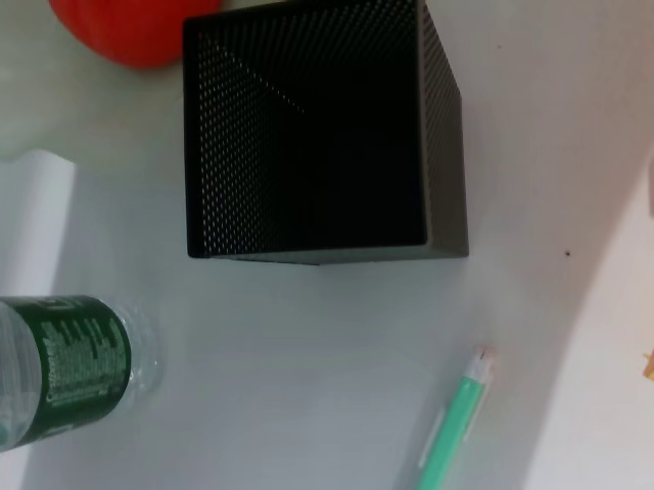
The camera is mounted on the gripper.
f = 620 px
Could you figure out which of point <408, 283> and point <91, 91> is farther away? Tell me briefly.
Point <91, 91> is the farther one.
Of point <407, 471> and point <24, 343>, which has the smaller depth? Tell me briefly.
Point <24, 343>, I think.
Tell me the distance between the pen holder located at <308, 132> and point <339, 294>. Tell me briefly.
roughly 7.7 cm
